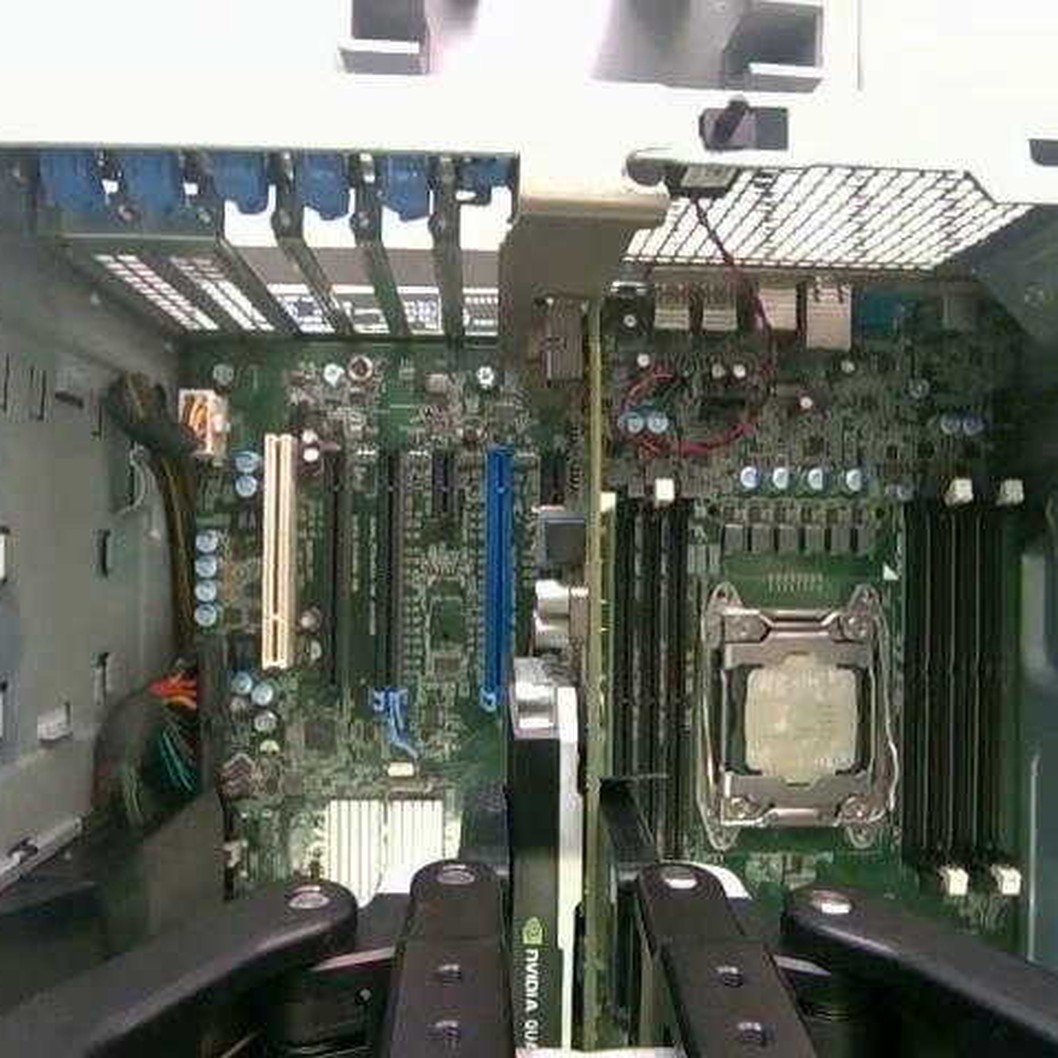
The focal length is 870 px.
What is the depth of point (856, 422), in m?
0.339
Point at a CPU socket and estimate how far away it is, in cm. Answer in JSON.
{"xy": [794, 682], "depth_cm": 32.9}
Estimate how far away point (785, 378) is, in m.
0.338
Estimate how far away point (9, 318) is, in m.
0.212
